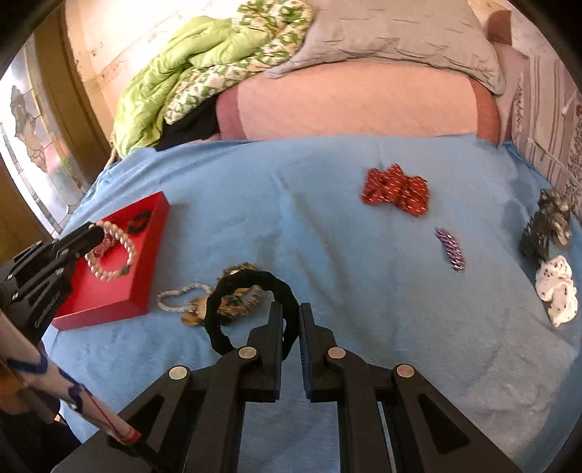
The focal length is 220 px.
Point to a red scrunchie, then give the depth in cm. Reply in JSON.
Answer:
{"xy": [397, 191], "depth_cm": 23.7}

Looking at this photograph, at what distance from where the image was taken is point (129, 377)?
0.166m

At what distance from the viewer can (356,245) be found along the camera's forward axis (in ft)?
0.765

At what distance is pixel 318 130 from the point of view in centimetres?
48.2

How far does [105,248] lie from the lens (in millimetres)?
311

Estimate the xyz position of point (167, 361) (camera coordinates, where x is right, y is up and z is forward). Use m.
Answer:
(-0.117, -0.108, 0.178)

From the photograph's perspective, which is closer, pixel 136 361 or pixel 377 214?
pixel 136 361

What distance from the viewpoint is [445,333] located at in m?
0.147

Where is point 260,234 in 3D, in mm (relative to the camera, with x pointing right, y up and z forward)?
(-33, 21, 275)

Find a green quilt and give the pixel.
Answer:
[175,73]

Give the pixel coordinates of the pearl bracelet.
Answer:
(113, 255)

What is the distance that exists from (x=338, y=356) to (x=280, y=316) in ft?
0.126

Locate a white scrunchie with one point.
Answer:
(557, 289)

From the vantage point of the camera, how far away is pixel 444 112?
359 mm

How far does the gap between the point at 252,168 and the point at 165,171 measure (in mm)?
266

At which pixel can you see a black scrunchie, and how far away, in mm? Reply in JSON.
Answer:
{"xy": [255, 277], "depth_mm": 127}

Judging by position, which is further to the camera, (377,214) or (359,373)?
(377,214)

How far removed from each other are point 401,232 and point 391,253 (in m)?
0.035

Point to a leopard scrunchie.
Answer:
[240, 297]

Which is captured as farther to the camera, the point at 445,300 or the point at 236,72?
the point at 236,72

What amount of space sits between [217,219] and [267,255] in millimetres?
114

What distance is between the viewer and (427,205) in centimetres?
25.1

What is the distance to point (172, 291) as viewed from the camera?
0.236m
